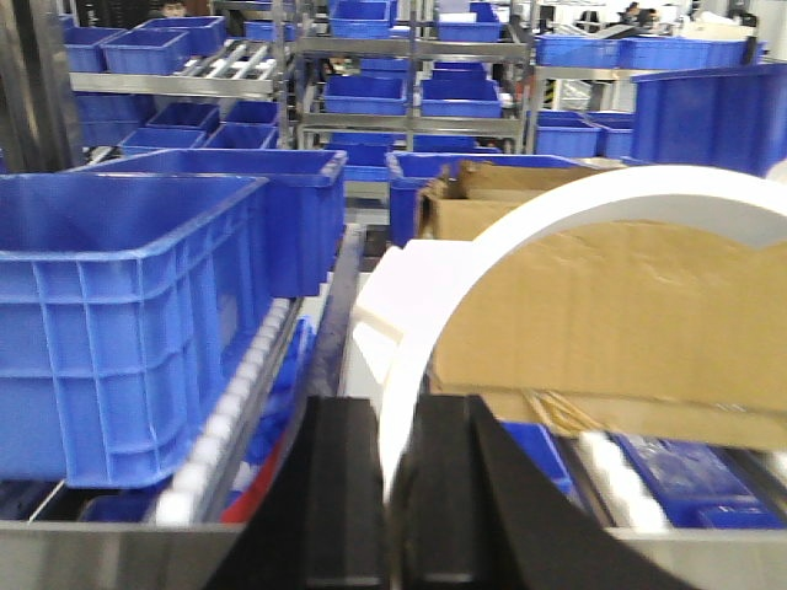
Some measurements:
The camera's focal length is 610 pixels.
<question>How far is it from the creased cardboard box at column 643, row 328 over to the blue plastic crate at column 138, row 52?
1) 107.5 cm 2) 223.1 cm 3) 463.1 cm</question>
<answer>2)</answer>
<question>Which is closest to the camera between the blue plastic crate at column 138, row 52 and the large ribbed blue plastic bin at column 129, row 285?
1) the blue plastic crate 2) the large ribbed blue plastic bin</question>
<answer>2)</answer>
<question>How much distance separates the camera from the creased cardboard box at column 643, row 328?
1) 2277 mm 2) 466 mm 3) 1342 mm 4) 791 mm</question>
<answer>2)</answer>
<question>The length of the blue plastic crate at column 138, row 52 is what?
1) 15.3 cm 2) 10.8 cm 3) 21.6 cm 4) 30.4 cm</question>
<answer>4)</answer>
